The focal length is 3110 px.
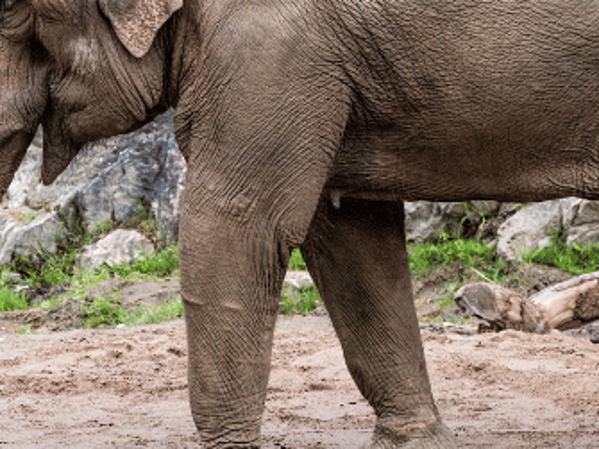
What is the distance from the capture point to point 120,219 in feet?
69.9

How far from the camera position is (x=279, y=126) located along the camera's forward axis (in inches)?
407

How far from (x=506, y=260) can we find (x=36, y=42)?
852cm

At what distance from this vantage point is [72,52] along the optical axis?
1085 cm

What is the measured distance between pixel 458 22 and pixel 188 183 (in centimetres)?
107

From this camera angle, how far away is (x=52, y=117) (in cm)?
1122

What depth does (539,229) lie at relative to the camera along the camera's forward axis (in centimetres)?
1918

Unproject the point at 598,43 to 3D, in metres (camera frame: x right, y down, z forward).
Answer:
(1.02, -0.62, 10.62)

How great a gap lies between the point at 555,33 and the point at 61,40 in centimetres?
172

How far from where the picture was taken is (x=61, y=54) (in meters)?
10.9

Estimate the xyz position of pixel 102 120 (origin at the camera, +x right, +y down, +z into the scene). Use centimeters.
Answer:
(-69, -37, 1100)

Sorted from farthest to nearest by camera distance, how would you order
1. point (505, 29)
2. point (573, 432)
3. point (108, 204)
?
point (108, 204), point (573, 432), point (505, 29)

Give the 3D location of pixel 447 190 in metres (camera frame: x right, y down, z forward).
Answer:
(0.53, -0.12, 11.07)

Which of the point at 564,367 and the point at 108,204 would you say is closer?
the point at 564,367

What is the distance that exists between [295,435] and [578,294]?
4186 mm

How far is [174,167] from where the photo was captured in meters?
21.1

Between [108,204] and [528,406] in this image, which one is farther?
[108,204]

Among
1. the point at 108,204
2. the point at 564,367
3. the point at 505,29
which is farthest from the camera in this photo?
the point at 108,204

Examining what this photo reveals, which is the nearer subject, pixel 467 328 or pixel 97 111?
pixel 97 111

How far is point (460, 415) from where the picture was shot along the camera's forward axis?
45.3 ft

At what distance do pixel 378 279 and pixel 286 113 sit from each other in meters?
1.58

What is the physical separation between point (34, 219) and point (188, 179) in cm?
1106

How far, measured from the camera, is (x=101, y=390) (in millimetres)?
15362
